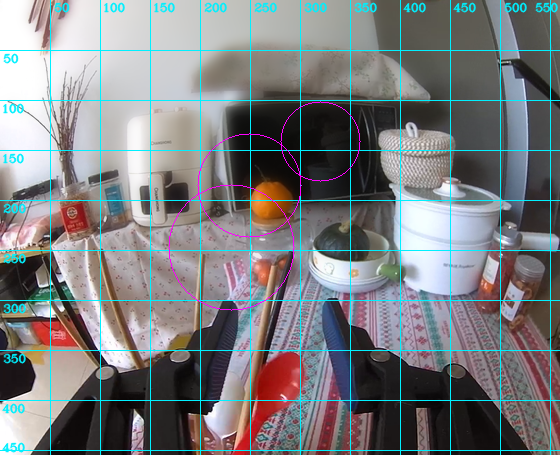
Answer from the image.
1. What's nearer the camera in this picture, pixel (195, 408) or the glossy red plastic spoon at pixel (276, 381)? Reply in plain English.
Of pixel (195, 408) and the glossy red plastic spoon at pixel (276, 381), the one in front from the camera's view is pixel (195, 408).
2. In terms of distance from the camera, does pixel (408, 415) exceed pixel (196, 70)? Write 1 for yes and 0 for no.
0
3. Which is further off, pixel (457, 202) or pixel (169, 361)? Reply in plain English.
As for pixel (457, 202) and pixel (169, 361), the farther away is pixel (457, 202).
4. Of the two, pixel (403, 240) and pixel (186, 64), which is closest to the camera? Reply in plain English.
When pixel (403, 240) and pixel (186, 64) are compared by distance to the camera, the closer is pixel (403, 240).
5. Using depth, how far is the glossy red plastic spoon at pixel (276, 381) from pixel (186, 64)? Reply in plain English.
distance from the glossy red plastic spoon at pixel (276, 381) to pixel (186, 64) is roughly 94.8 centimetres
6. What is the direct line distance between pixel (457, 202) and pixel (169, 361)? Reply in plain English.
The distance separating pixel (457, 202) and pixel (169, 361) is roughly 47.6 centimetres.
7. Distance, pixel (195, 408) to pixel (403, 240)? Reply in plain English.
A string stretched from pixel (195, 408) to pixel (403, 240) would measure 46.7 centimetres.
